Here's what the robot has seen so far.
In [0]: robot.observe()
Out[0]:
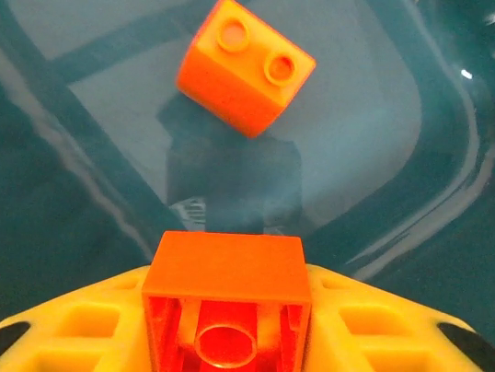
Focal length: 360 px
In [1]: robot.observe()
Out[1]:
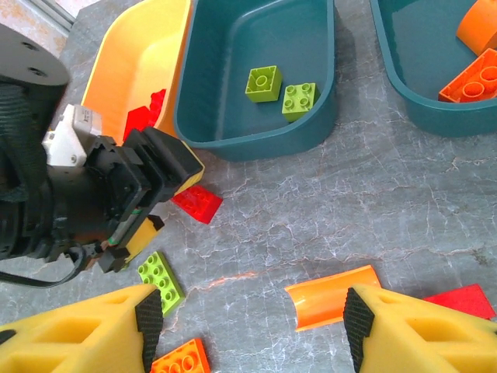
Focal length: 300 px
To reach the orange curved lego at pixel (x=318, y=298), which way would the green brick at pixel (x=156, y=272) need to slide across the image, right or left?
right
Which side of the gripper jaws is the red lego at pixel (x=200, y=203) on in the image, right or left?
left
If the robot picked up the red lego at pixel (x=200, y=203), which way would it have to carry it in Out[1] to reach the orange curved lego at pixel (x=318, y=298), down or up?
down
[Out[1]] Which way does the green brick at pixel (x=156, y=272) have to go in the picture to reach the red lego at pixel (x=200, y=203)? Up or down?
up
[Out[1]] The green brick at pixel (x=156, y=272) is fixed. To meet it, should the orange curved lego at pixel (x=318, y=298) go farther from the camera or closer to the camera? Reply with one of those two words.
farther
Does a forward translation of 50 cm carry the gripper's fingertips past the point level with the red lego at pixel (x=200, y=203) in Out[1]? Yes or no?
yes
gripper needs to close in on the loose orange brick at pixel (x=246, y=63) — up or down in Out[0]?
up
